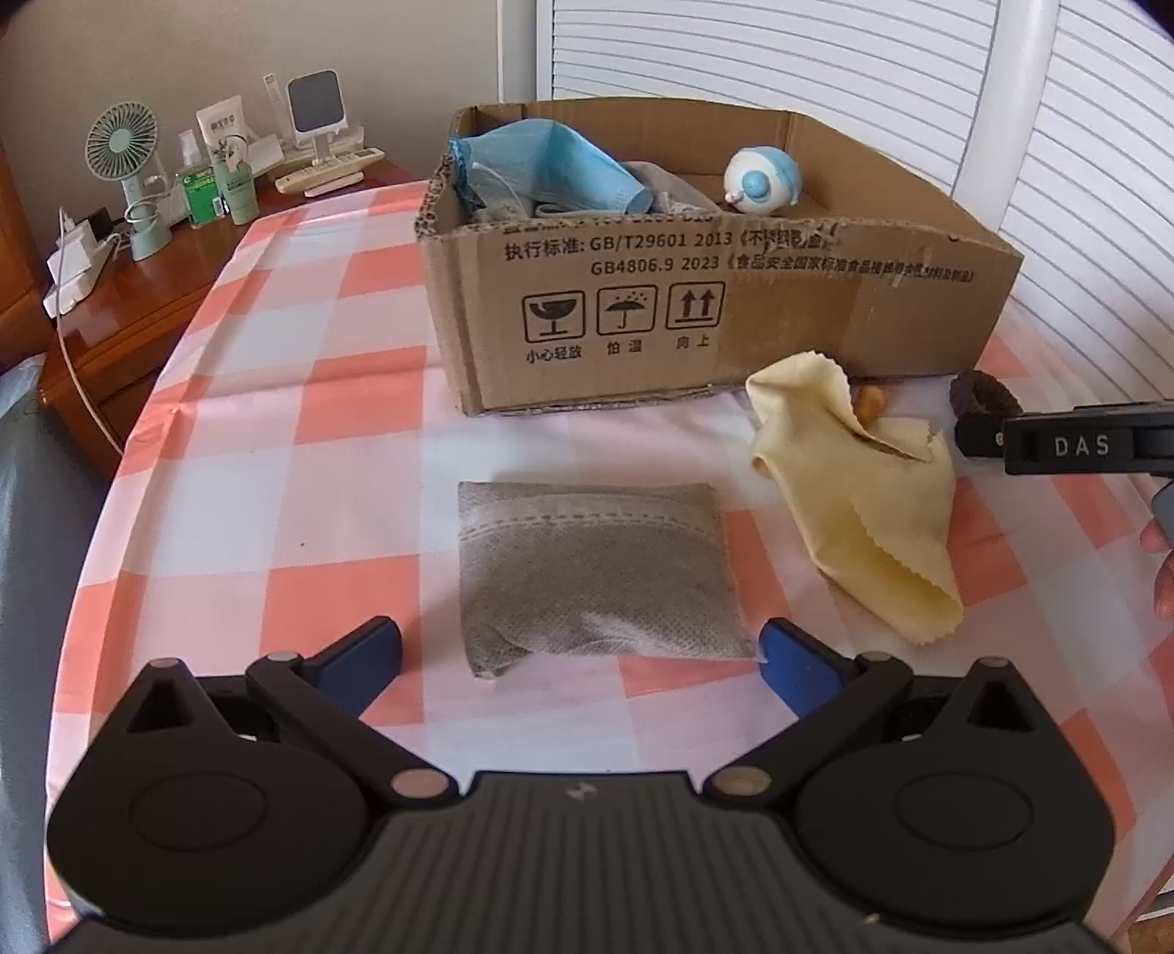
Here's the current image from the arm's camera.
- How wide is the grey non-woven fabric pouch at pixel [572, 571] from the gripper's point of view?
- about 5 cm
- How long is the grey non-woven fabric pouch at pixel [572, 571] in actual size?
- about 8 cm
